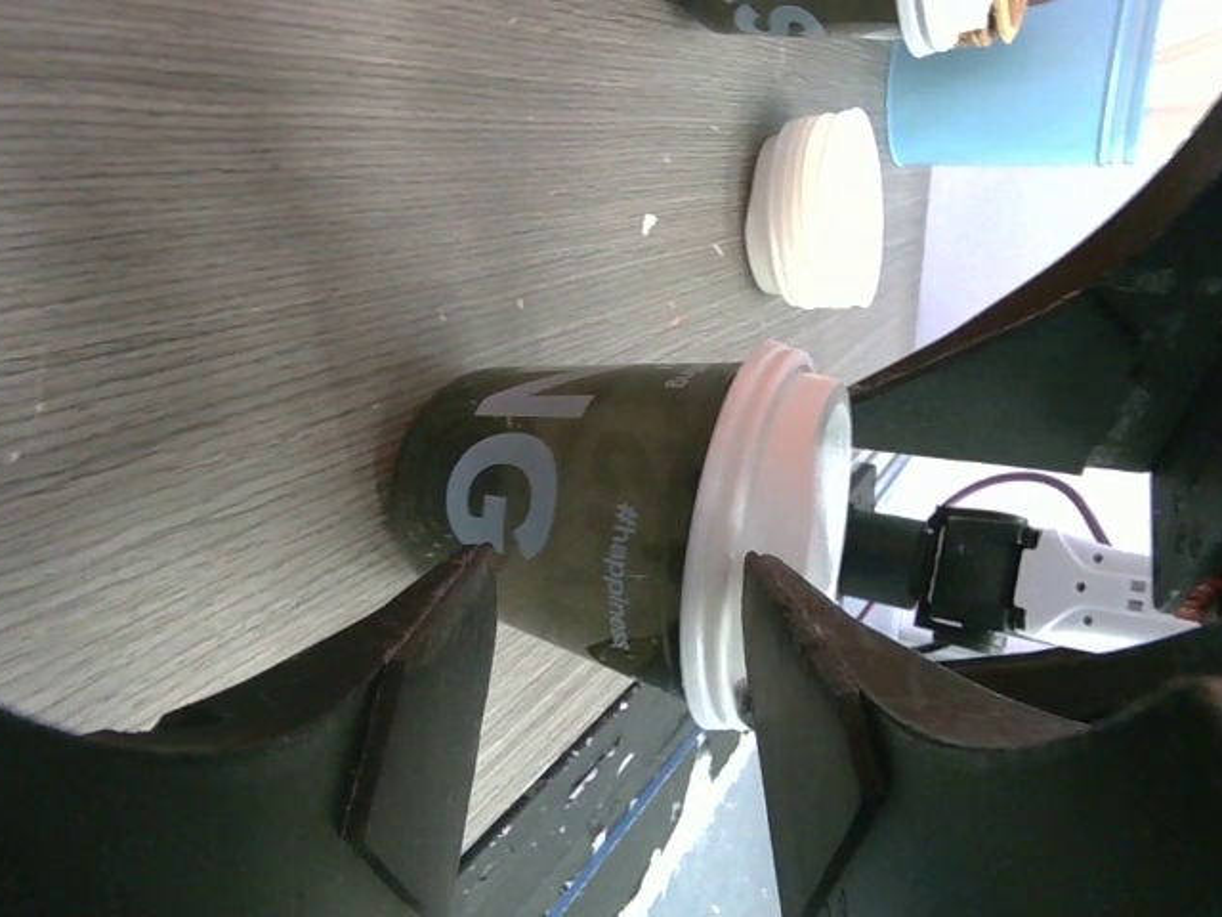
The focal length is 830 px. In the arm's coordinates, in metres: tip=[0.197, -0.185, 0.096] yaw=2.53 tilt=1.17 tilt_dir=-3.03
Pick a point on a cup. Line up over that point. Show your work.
Cup: at (632, 472)
Spot straight below the gripper: (616, 562)
Gap right in the picture ≈ 0.020 m
Gap up in the picture ≈ 0.012 m
Picture right, in the arm's axes = (cos(yaw), sin(yaw)) = (cos(2.53), sin(2.53)) = (-0.819, 0.574)
Picture up, in the arm's axes = (-sin(yaw), cos(yaw)) = (-0.574, -0.819)
Move = gap right · picture right + gap up · picture up = 0.020 · (-0.819, 0.574) + 0.012 · (-0.574, -0.819) = (-0.023, 0.002) m
Goal = tip + move = (0.197, -0.185) + (-0.023, 0.002) = (0.174, -0.183) m
Length of the move = √((-0.023)² + 0.002²) = 0.023 m
Lined up before moving (within 0.02 m)? 0.023 ≥ 0.02, so no
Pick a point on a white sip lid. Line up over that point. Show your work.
White sip lid: at (812, 230)
Spot straight below the gripper: (616, 562)
Gap right in the picture ≈ 0.249 m
Gap up in the picture ≈ 0.072 m
Picture right, in the arm's axes = (cos(yaw), sin(yaw)) = (cos(2.53), sin(2.53)) = (-0.819, 0.574)
Picture up, in the arm's axes = (-sin(yaw), cos(yaw)) = (-0.574, -0.819)
Move = gap right · picture right + gap up · picture up = 0.249 · (-0.819, 0.574) + 0.072 · (-0.574, -0.819) = (-0.245, 0.084) m
Goal = tip + move = (0.197, -0.185) + (-0.245, 0.084) = (-0.048, -0.101) m
Length of the move = √((-0.245)² + 0.084²) = 0.259 m
Lined up before moving (within 0.02 m)? 0.259 ≥ 0.02, so no
